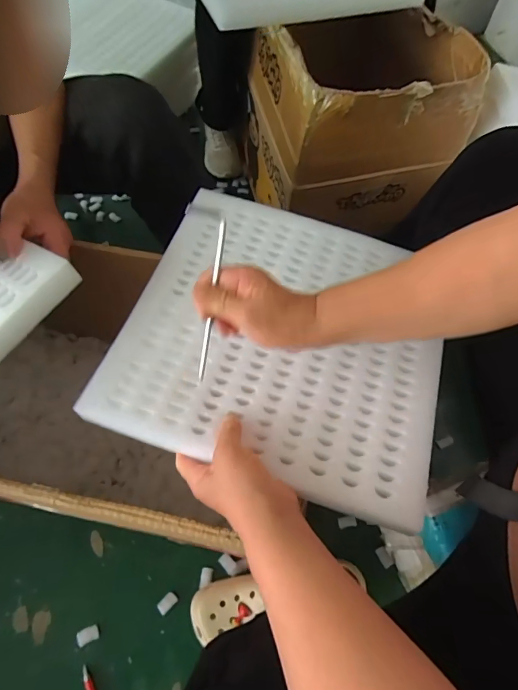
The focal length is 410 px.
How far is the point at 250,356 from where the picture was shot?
1.449ft

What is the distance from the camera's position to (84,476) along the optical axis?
655 millimetres

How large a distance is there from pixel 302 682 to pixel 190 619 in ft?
1.426

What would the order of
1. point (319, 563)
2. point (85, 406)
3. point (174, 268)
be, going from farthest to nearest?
1. point (174, 268)
2. point (85, 406)
3. point (319, 563)

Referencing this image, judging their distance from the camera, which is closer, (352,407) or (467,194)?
(352,407)

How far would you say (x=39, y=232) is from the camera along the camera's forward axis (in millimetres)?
471

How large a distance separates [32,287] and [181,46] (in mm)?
912

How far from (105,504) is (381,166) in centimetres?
68.4

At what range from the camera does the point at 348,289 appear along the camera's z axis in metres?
0.358

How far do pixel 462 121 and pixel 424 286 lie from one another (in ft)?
1.671

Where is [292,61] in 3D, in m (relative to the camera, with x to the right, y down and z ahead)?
(0.052, -0.447, 0.640)

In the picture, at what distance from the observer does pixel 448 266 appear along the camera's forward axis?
333mm

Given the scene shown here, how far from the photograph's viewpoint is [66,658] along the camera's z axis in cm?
58.4

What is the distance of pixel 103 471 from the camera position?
0.660m

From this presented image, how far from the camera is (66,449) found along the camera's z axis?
0.662 m

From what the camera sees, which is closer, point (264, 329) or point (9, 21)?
point (264, 329)

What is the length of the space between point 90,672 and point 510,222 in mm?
761

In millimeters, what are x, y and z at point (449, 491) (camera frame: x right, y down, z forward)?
(231, 179, 493)

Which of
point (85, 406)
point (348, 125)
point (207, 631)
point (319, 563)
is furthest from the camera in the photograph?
point (348, 125)

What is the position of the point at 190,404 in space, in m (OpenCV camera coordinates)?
(-0.070, 0.061, 0.415)

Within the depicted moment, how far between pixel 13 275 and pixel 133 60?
0.838 metres

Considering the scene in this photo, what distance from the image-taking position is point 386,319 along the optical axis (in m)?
0.356
